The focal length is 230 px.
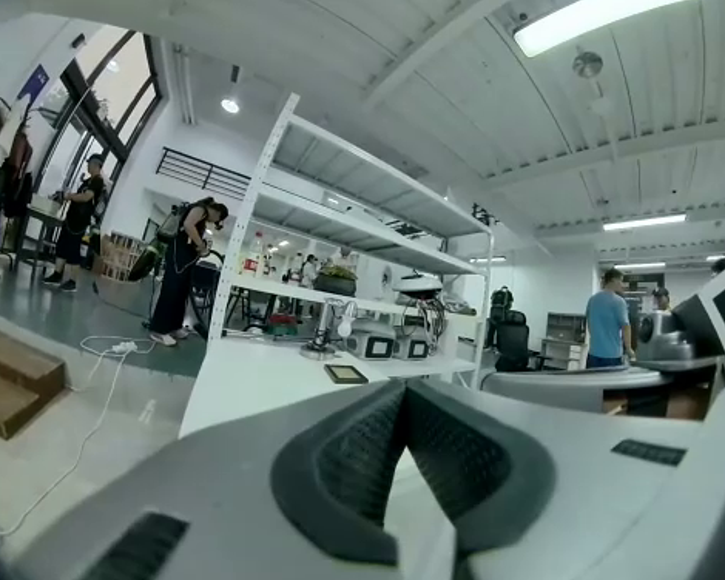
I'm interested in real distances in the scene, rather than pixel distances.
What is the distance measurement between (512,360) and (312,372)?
98.76 inches

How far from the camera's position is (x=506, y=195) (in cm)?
290.4

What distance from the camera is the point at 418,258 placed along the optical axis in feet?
5.773

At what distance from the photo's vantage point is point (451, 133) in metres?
1.994

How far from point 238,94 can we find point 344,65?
14.093 ft

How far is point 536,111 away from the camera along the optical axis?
133.8 centimetres

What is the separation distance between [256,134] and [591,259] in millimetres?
8807

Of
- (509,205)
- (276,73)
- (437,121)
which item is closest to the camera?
(276,73)

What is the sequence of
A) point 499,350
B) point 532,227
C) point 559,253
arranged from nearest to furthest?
1. point 499,350
2. point 532,227
3. point 559,253

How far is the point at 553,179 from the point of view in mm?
2173

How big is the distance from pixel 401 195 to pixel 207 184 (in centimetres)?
622.3

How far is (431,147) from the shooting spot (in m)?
2.190

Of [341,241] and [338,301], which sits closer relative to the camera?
[338,301]

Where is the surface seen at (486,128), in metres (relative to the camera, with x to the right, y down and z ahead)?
(1.201, -1.609, 1.772)

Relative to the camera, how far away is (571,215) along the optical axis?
2.810m

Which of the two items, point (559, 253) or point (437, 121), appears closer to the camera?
point (437, 121)

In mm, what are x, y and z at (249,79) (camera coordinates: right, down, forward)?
(-2461, -4046, 3421)

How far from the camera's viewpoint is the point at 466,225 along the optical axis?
1886 mm

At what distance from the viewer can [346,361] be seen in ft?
3.184

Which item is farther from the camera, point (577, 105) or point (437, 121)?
point (437, 121)

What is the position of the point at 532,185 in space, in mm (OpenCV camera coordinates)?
(2316, -1409, 2460)

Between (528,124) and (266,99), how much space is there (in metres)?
5.097

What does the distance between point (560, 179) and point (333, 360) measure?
130.98 inches
